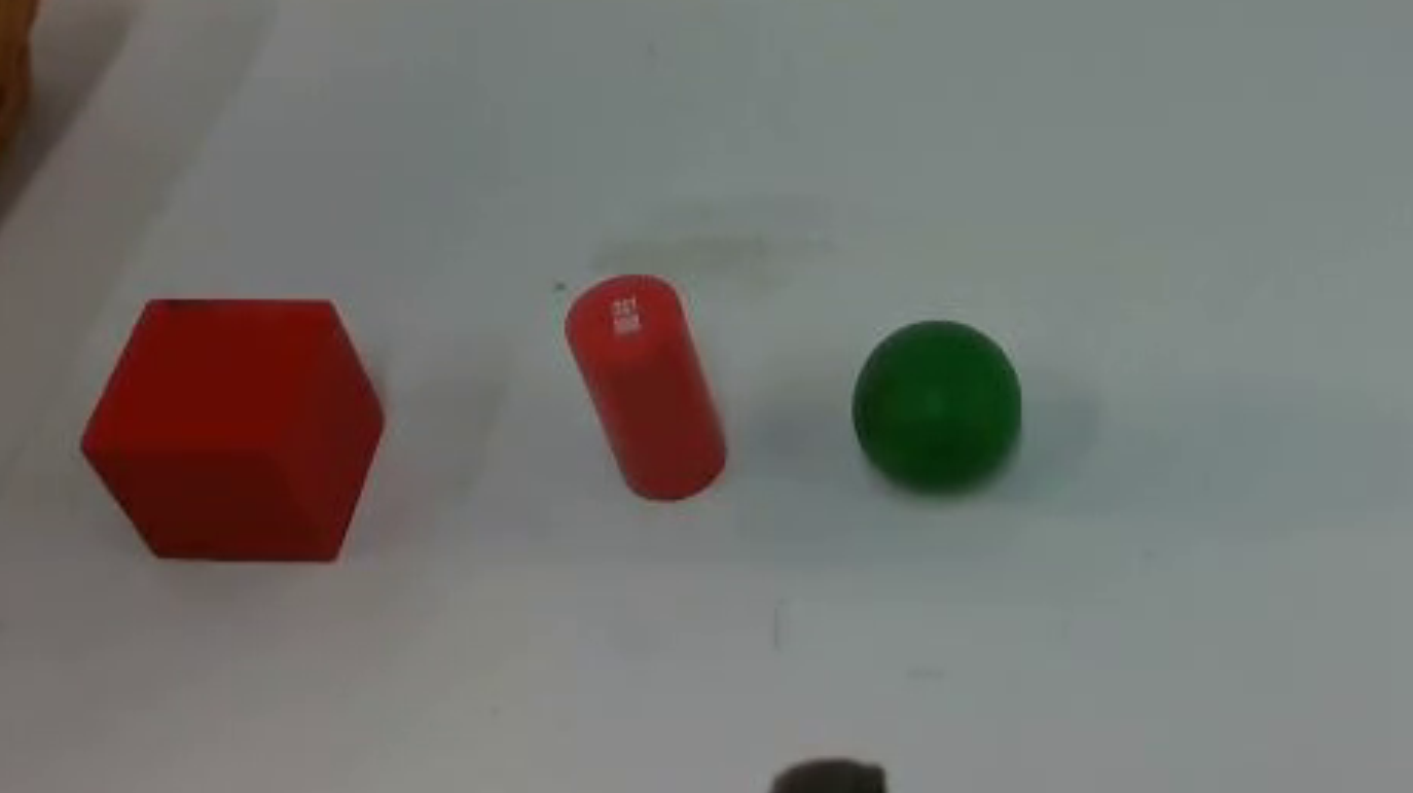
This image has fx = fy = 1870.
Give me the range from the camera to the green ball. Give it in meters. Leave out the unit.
0.462

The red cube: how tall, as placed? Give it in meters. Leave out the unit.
0.048

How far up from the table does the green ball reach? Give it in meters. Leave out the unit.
0.037

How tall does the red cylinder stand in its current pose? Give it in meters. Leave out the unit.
0.059

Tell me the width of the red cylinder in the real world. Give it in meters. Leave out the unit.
0.028

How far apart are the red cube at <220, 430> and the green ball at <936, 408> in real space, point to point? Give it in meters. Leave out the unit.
0.172

